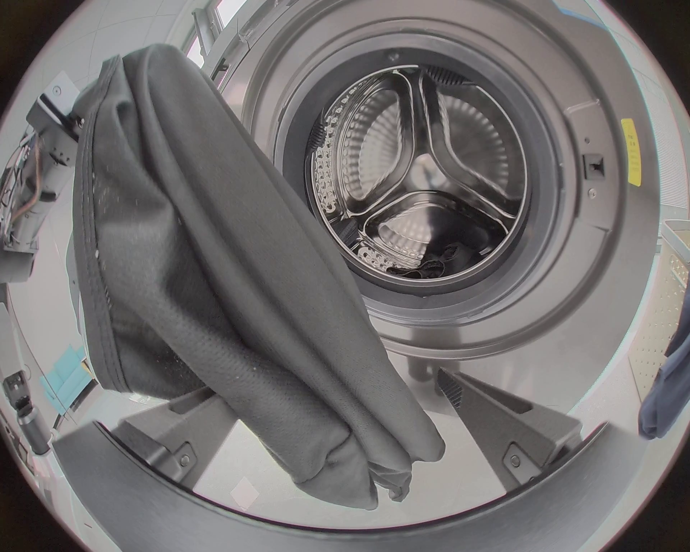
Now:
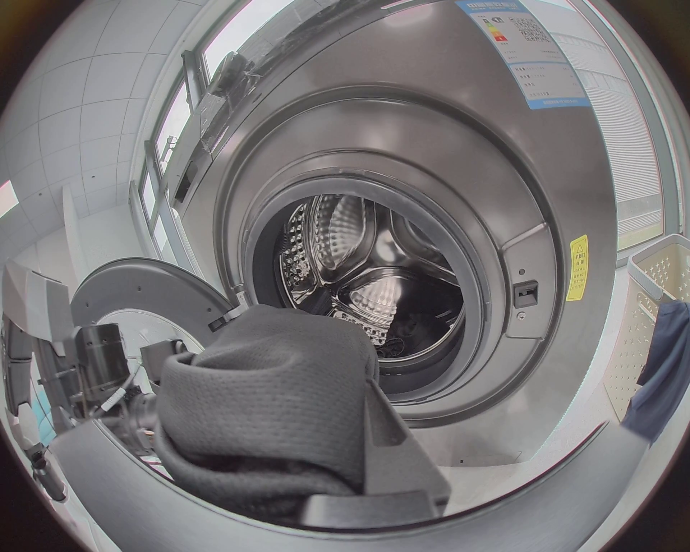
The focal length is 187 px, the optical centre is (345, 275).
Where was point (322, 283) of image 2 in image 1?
[349, 214]
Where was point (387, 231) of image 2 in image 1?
[425, 154]
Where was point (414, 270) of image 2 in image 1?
[451, 198]
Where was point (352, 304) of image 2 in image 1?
[379, 239]
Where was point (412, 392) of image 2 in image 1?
[465, 302]
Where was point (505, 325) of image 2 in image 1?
[577, 204]
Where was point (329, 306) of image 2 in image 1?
[355, 238]
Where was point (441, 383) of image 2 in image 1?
[504, 286]
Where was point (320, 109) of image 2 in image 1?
out of view
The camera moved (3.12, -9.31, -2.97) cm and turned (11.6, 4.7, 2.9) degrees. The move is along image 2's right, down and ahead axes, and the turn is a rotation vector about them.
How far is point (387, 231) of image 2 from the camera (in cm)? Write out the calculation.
In image 1: (425, 154)
Lens distortion: too large to triangulate
Depth by eye ≈ 42.6 cm
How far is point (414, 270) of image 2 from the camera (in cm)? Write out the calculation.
In image 1: (451, 198)
Lens distortion: too large to triangulate
Depth by eye ≈ 44.5 cm
